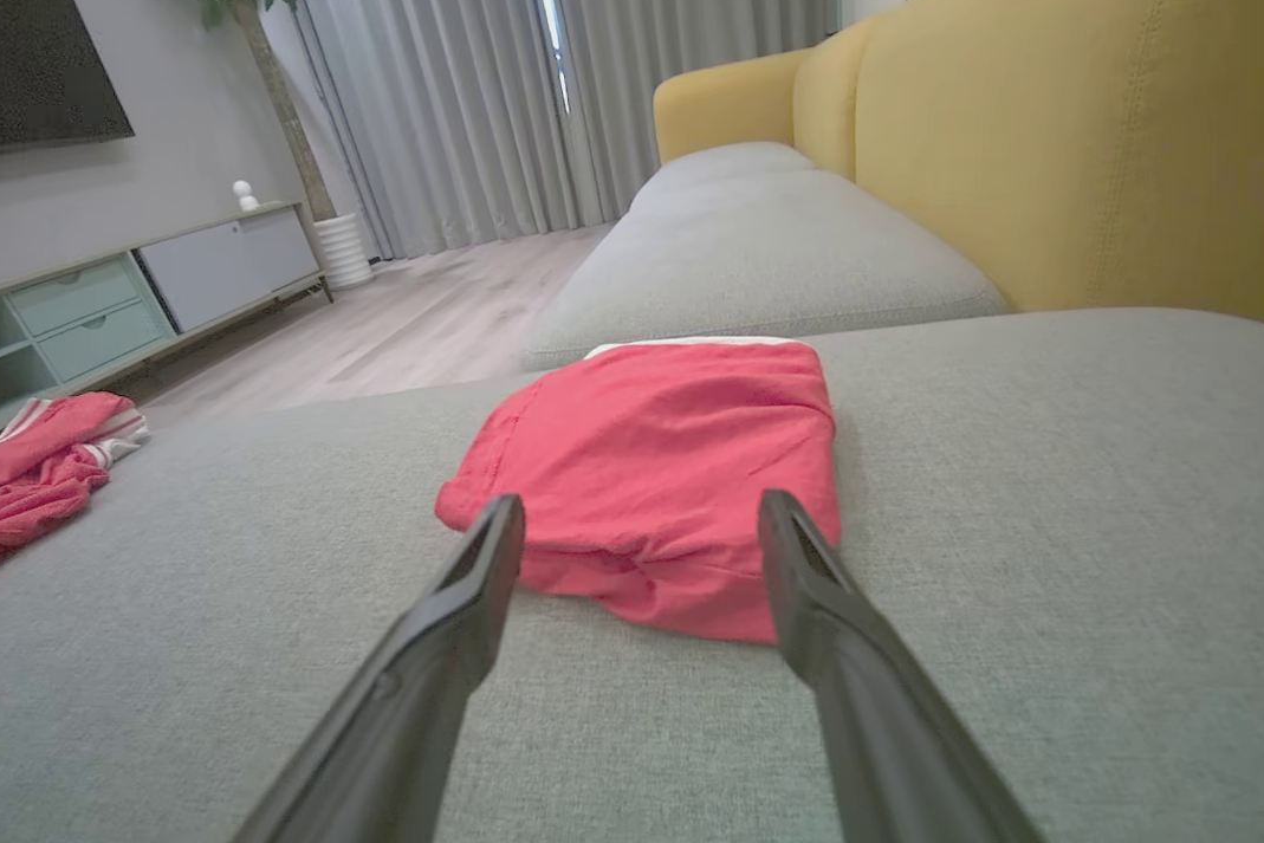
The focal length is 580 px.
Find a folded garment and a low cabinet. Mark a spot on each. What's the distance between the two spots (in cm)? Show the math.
Folded garment: pixel (662, 464), depth: about 25.0 cm
Low cabinet: pixel (112, 299), depth: about 189.9 cm
Offset across the image: about 184.9 cm
Depth offset = 189.9 - 25.0 = 164.9 cm
Straight-line distance = sqrt(offset across the image^2 + depth offset^2) = sqrt(184.9^2 + 164.9^2) = 247.7 cm
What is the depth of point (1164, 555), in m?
0.21
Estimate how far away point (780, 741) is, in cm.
17.6
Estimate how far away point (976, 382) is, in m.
0.33
